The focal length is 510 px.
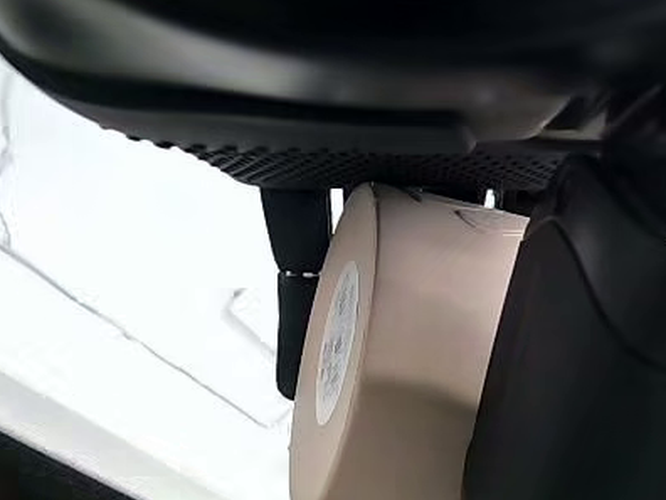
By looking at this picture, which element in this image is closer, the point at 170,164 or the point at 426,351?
the point at 426,351

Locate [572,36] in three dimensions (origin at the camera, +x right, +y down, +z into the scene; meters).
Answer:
(0.021, -0.019, 0.044)

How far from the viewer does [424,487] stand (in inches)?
3.06

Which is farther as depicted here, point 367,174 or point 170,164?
point 170,164

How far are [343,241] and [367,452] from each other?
0.139 ft

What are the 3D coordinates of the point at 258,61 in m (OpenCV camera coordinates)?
(-0.007, -0.018, 0.053)

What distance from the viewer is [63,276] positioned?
37.23 inches

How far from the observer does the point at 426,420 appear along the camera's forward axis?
0.247 feet

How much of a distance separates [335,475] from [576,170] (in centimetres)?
5.8

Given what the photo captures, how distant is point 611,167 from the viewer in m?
0.05

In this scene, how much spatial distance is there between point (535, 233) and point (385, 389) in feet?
0.10

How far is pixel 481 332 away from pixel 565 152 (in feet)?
0.10

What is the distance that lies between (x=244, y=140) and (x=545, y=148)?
0.05 m

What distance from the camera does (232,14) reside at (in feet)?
0.17

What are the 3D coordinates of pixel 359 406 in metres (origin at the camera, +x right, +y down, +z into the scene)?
(0.004, 0.024, 0.076)

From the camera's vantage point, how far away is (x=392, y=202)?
0.09 metres

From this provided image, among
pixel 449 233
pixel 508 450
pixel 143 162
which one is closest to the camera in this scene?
pixel 508 450

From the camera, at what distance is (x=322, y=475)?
84 mm

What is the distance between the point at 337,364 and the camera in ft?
0.29

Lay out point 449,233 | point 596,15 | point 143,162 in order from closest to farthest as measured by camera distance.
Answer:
point 596,15, point 449,233, point 143,162

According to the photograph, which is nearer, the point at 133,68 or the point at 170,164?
the point at 133,68

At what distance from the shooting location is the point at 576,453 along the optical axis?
0.177 feet

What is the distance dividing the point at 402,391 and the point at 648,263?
41 mm
